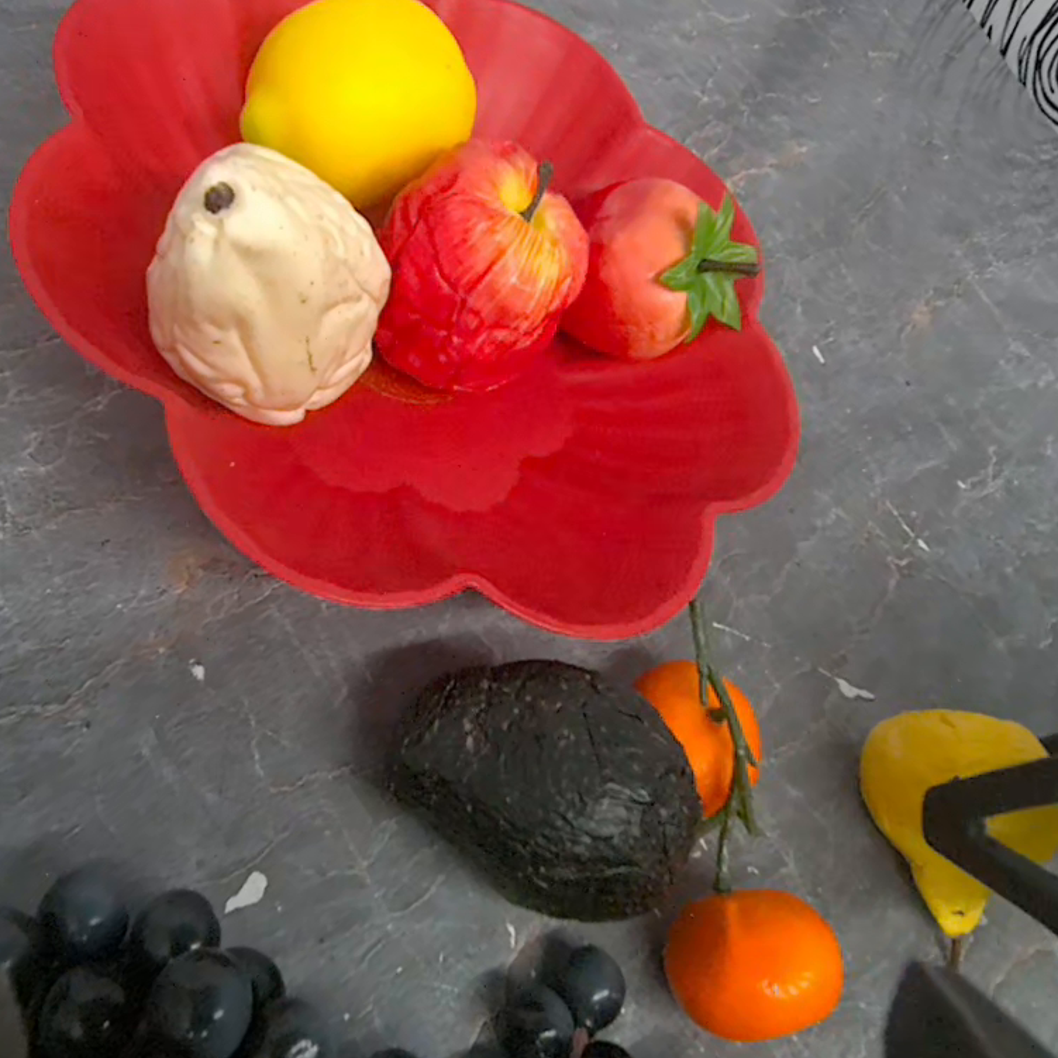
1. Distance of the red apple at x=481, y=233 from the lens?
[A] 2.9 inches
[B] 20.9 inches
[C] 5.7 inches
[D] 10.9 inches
D
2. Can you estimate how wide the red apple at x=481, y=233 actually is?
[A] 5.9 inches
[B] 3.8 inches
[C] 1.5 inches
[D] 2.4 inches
D
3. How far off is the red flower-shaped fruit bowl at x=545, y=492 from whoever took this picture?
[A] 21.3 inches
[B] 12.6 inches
B
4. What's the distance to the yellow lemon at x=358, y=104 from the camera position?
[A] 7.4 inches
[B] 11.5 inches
B
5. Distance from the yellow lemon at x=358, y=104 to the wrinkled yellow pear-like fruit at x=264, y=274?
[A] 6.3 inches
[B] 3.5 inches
B
